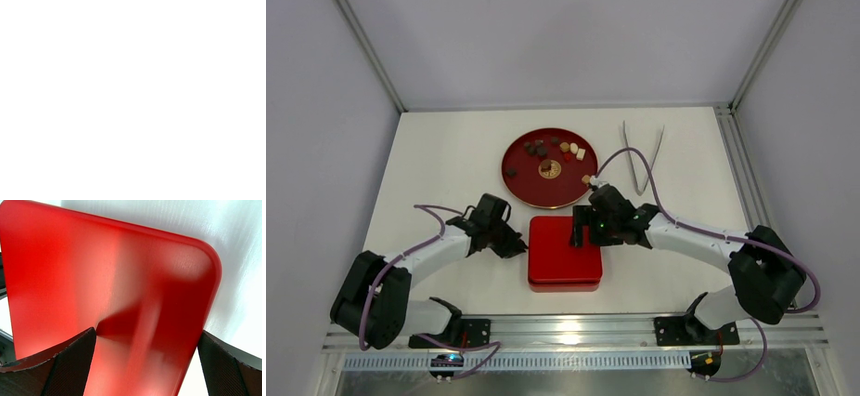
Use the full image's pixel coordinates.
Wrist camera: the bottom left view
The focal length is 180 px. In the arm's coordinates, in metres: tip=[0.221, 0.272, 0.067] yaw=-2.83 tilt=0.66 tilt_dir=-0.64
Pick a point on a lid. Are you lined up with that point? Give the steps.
Lid: at (93, 269)
Spot straight below the gripper: (145, 332)
Offset right in the image: about -0.038 m
Offset up in the image: about 0.050 m
Image right, in the arm's axes = (cos(yaw), sin(yaw)) = (cos(-2.83), sin(-2.83)) = (-0.952, -0.307)
Image up, in the arm's axes = (-sin(yaw), cos(yaw)) = (0.307, -0.952)
Move = offset right * image right + offset up * image up = -0.038 * (-0.952, -0.307) + 0.050 * (0.307, -0.952) = (0.052, -0.036) m
New position = tip + move = (0.221, 0.272) + (0.052, -0.036) = (0.273, 0.236) m
Length of the move = sqrt(0.052^2 + (-0.036)^2) = 0.063 m
Lined up (within 0.02 m)? 0.063 >= 0.02, so no
